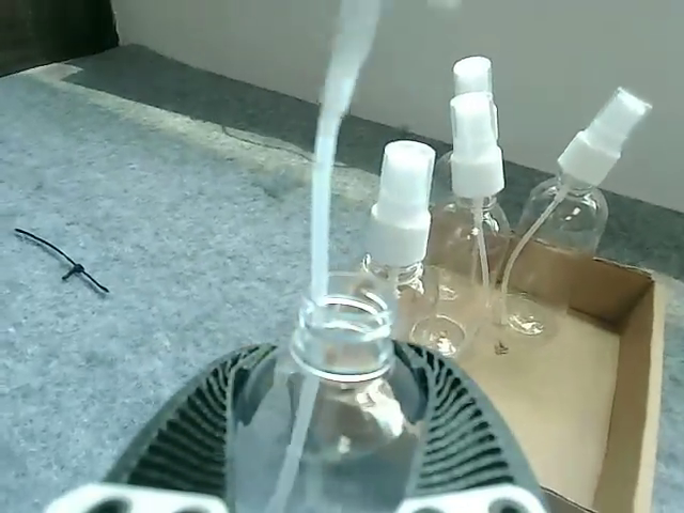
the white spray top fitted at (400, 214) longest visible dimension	4.5 cm.
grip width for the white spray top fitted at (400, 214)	1.8 cm.
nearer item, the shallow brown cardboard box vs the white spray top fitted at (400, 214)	The white spray top fitted.
